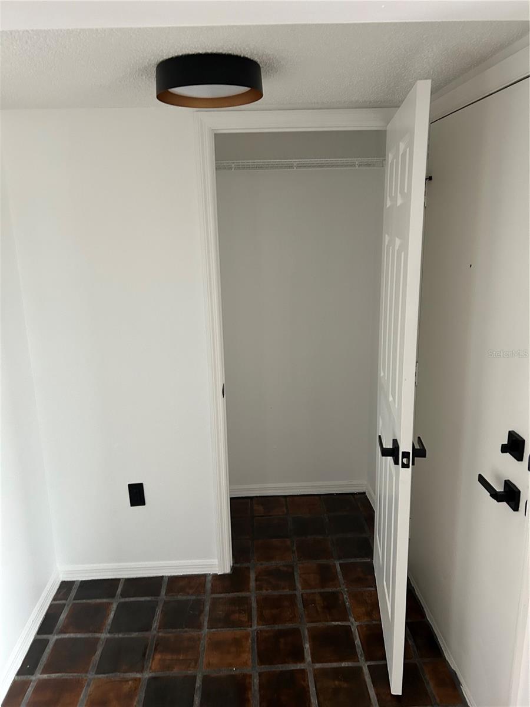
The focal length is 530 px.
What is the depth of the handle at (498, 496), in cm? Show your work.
Endpoints: (477, 478), (520, 501)
Physical size ~ 14.5 cm
Size in pixels = sqrt((520 - 477)**2 + (501 - 478)**2) = 49 px
Depth = focal length * physical size / size in pixels = 530 * 14.5 / 49 = 156.8 cm
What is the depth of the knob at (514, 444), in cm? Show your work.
Endpoints: (501, 445), (523, 456)
Physical size ~ 7.2 cm
Size in pixels = sqrt((523 - 501)**2 + (456 - 445)**2) = 25 px
Depth = focal length * physical size / size in pixels = 530 * 7.2 / 25 = 152.6 cm
